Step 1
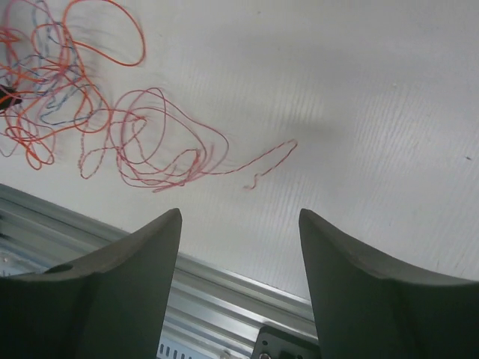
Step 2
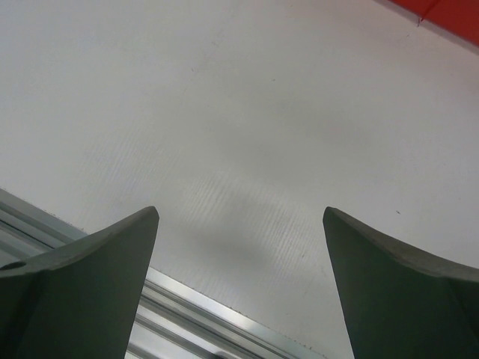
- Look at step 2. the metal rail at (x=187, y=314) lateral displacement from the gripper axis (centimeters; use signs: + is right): -5.6
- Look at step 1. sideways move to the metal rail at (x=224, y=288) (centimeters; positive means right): -2.0
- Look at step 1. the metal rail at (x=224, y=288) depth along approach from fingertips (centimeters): 3.7
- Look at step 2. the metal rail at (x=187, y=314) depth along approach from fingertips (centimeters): 0.9
